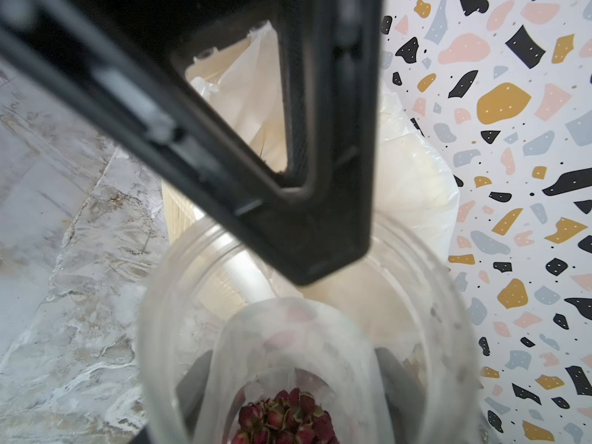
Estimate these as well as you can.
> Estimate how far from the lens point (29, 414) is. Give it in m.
0.280 metres
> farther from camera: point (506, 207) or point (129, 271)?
point (506, 207)
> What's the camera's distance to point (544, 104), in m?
0.362 metres
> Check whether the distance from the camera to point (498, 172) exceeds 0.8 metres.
no
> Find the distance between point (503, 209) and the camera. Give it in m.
0.439 metres
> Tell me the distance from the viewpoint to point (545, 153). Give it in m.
0.377 metres
